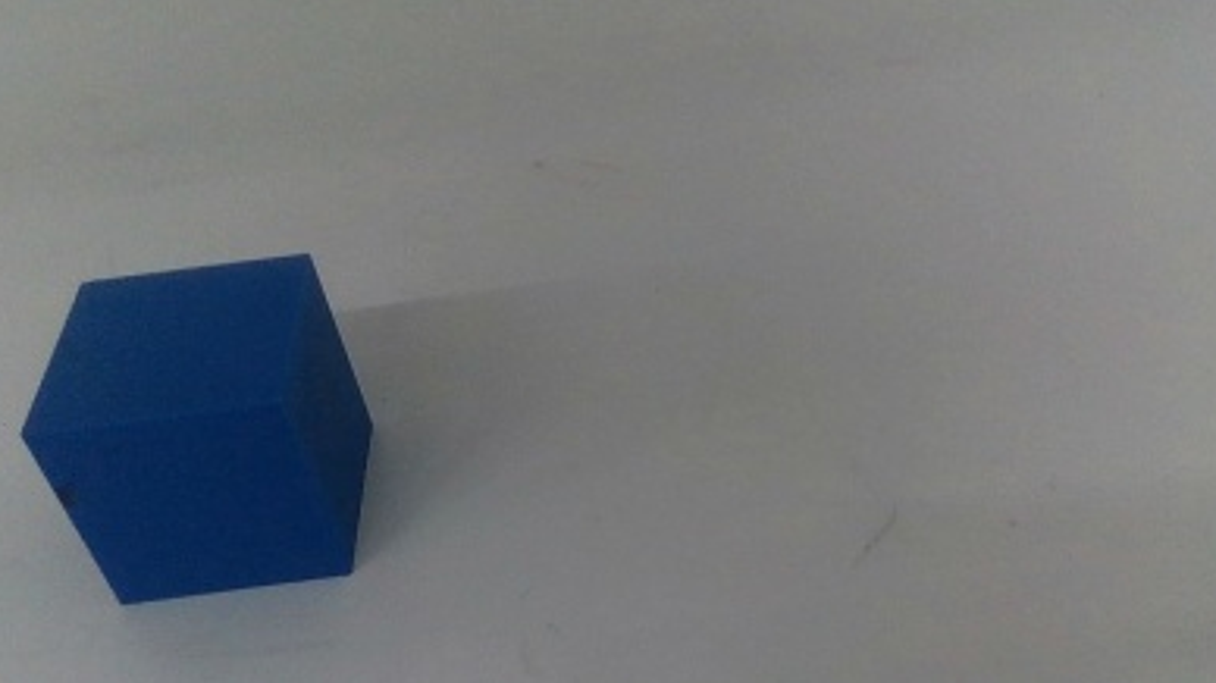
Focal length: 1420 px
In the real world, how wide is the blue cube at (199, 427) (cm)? Looks like 7.4 centimeters.
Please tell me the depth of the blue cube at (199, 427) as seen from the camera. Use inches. Approximately 10.8 inches.
